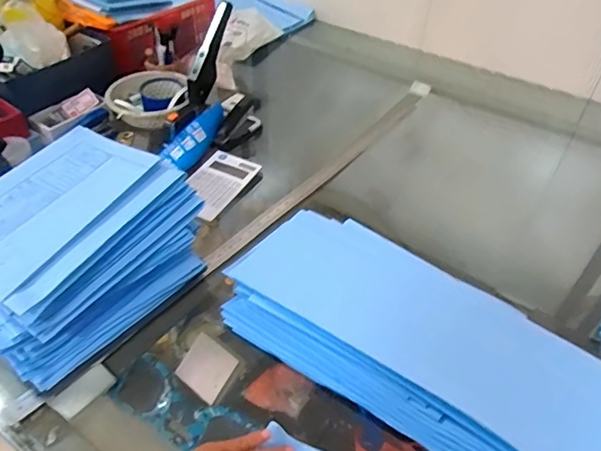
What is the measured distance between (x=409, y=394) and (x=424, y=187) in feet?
4.342

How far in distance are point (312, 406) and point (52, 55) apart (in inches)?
43.06

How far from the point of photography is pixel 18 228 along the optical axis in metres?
0.655

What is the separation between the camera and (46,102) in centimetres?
114.5

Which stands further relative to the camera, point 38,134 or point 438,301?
point 38,134

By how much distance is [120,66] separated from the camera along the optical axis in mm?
1235

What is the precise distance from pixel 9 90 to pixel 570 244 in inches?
65.90

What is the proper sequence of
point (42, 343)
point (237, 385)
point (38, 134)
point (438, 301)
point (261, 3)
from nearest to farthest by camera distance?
point (42, 343), point (438, 301), point (38, 134), point (237, 385), point (261, 3)

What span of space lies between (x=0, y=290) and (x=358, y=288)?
0.542 metres

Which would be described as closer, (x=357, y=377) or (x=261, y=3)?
(x=357, y=377)

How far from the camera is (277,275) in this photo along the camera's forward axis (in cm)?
90.4

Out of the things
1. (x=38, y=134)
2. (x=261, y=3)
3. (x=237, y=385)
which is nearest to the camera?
(x=38, y=134)

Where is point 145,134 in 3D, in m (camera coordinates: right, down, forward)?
(-0.339, -0.197, 1.079)

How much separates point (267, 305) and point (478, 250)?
1.387 meters

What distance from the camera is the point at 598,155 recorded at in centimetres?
140.9

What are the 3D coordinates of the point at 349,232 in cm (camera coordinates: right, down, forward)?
(8.6, 1.3, 85.4)

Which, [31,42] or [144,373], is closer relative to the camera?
[31,42]

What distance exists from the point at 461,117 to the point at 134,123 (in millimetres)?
1084

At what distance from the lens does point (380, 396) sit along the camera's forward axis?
638 millimetres

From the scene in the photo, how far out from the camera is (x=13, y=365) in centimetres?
63.7

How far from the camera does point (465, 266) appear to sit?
6.383ft

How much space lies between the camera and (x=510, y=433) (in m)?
0.703

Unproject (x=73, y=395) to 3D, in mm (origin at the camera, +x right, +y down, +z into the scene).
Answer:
(-304, 228, 646)
